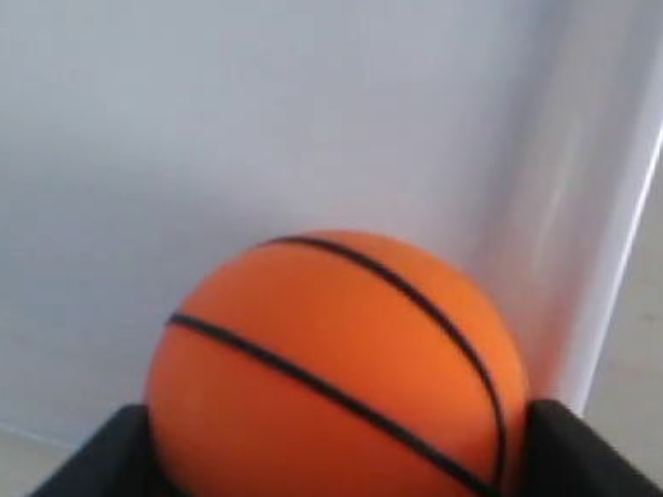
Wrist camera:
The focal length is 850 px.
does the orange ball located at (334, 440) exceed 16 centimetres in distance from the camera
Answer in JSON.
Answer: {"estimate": false}
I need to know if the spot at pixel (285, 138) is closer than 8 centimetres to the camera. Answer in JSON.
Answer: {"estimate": false}
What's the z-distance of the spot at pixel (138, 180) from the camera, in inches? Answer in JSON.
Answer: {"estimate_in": 6.5}
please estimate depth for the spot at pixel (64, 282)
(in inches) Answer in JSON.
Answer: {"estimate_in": 6.8}
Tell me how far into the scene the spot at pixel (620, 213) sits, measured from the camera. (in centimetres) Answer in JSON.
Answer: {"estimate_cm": 14.4}
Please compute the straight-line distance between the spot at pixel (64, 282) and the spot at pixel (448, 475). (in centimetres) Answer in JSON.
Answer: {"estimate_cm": 10.0}
